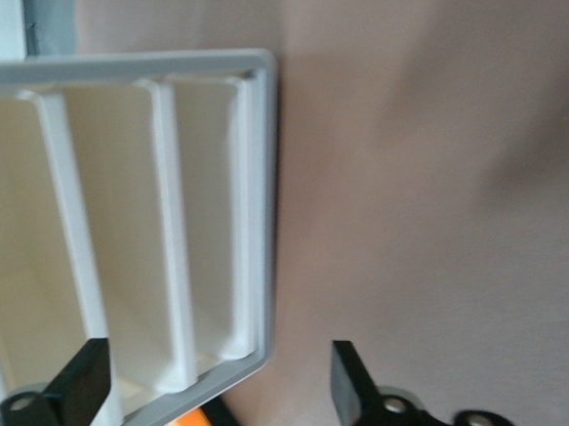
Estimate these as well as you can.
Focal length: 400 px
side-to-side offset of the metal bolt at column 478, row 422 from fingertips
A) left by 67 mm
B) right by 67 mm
B)
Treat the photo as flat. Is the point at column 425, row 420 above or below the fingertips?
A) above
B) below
B)
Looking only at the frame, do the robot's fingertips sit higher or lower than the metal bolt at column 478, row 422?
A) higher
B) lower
A)
